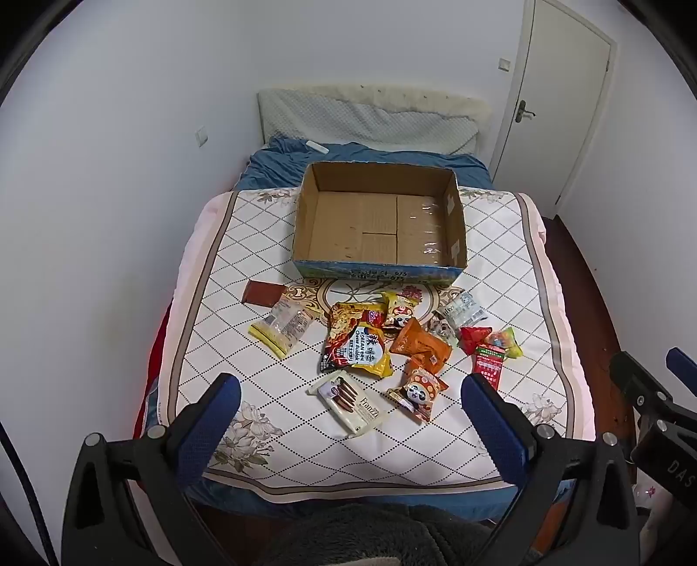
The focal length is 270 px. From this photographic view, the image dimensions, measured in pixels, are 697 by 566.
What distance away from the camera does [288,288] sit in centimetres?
52.3

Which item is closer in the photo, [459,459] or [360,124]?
[459,459]

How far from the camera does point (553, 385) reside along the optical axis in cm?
39.7

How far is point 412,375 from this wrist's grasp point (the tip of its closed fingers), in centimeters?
30.1

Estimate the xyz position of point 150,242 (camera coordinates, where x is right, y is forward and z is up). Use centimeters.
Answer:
(-70.9, 74.7, 17.1)

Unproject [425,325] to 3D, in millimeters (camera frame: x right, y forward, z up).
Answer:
(141, 476, -64)

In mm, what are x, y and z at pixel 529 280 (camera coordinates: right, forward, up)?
(410, 505, 24)

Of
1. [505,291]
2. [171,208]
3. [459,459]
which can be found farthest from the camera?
[171,208]

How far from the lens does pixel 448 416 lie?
1.289 feet

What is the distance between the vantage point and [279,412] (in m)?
0.384

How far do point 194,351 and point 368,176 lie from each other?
51.0 centimetres

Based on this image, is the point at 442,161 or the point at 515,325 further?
the point at 442,161

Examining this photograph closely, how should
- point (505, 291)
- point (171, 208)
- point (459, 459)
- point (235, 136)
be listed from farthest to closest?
point (235, 136) > point (171, 208) > point (505, 291) > point (459, 459)

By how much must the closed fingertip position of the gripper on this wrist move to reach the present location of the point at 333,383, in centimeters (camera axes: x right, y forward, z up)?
(-2.4, 26.8, -10.9)

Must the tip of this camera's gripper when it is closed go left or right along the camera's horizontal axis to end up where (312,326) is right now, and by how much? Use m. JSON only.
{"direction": "left", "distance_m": 0.064}

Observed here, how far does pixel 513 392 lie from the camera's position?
408 millimetres

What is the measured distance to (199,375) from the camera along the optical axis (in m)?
0.413

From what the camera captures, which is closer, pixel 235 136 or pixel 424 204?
pixel 424 204

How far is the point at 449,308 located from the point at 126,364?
97.6 cm

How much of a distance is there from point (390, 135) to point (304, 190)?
1.234m

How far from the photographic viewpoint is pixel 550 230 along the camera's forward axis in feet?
5.659

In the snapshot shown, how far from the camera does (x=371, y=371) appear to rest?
0.409m

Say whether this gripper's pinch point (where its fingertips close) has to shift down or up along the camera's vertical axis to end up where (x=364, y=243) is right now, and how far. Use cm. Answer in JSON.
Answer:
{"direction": "up", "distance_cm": 13.5}

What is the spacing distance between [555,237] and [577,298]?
59.4 centimetres

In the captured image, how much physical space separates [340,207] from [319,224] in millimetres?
63

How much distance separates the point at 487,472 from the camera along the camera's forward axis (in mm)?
335

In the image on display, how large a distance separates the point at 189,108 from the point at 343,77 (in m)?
0.897
